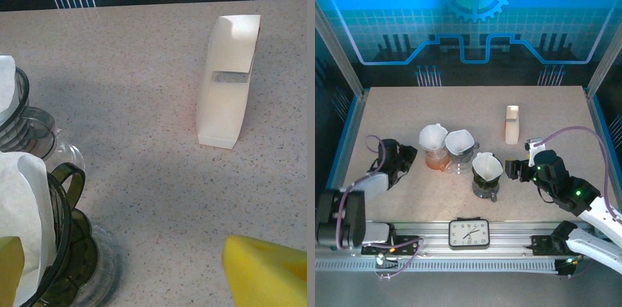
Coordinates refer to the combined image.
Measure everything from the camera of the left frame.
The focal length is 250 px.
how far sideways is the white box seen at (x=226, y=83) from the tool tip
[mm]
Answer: Right: 133mm
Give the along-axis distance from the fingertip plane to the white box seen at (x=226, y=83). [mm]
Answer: 252mm
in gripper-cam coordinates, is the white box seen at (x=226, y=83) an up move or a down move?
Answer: Up
